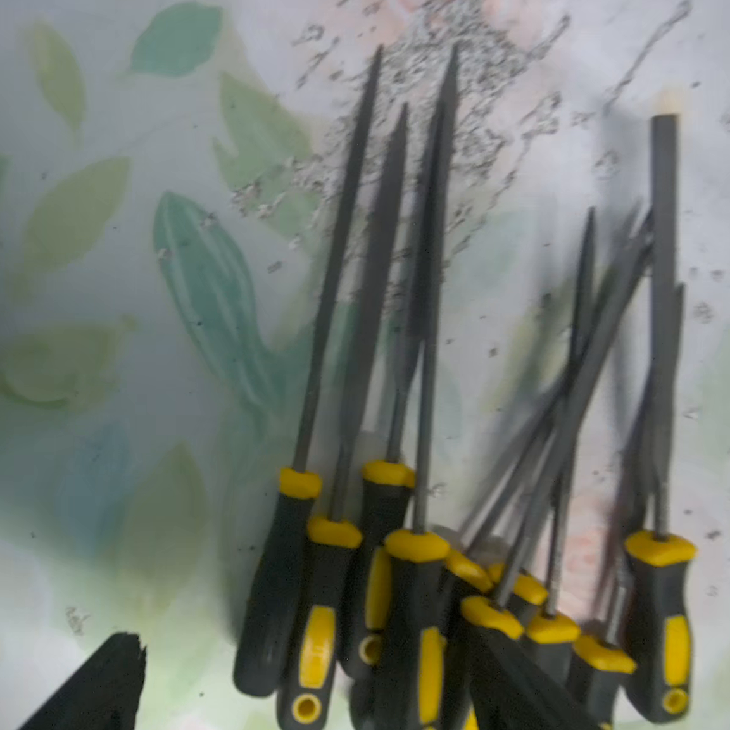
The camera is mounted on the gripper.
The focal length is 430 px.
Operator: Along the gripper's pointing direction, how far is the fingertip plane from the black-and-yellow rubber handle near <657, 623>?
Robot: Still 2.5 cm.
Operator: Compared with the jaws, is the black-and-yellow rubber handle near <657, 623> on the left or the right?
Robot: It's right for the black-and-yellow rubber handle near <657, 623>.
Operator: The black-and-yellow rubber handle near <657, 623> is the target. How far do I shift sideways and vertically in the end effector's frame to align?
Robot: You'd move 11.0 cm to the right and 3.3 cm down.
